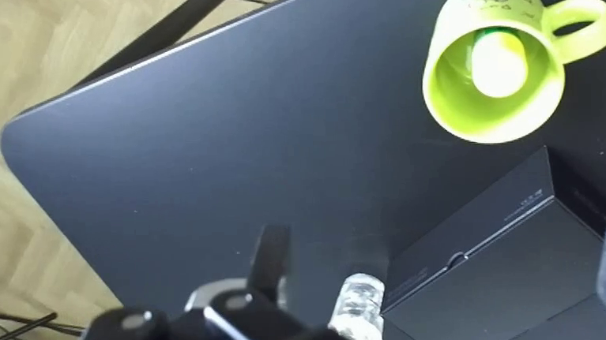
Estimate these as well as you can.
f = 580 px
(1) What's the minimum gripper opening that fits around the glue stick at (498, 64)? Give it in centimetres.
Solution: I'd say 3.2 cm.
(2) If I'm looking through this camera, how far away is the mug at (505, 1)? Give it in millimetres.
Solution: About 370 mm.
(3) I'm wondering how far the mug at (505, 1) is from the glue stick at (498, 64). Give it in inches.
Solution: About 2.4 in apart.
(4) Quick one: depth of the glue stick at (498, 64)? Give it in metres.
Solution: It's 0.335 m away.
